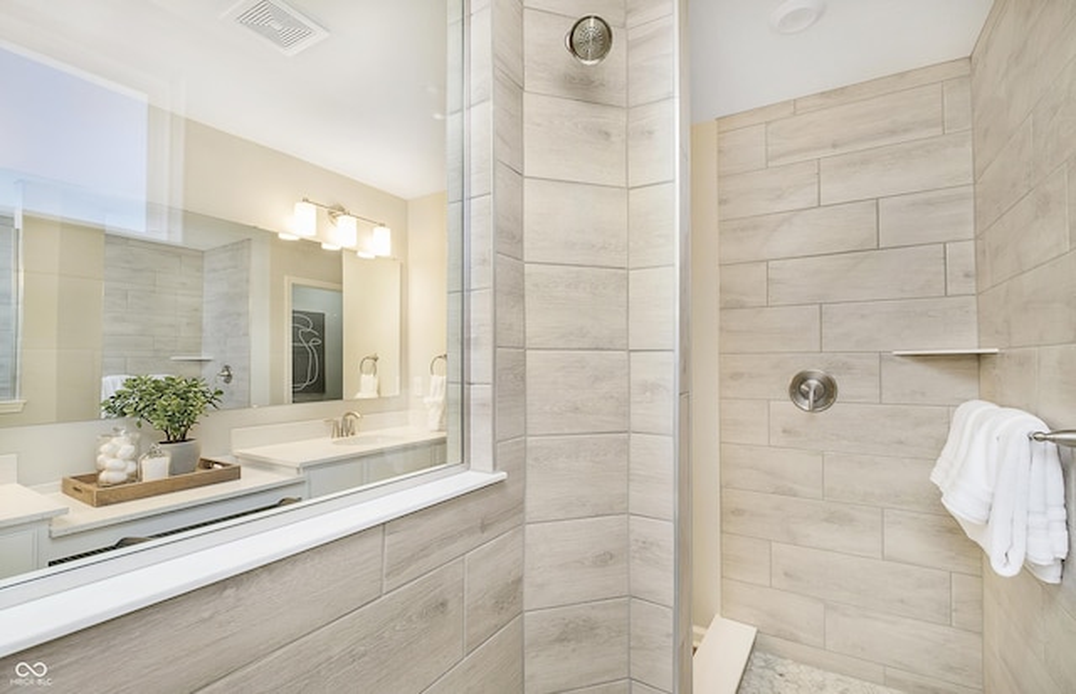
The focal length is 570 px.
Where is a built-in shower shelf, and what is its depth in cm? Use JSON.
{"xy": [945, 352], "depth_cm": 170.4}
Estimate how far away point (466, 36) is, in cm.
139.7
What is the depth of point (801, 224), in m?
2.082
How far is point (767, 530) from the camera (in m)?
2.132
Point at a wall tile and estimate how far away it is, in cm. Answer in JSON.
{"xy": [859, 276], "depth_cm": 197.5}
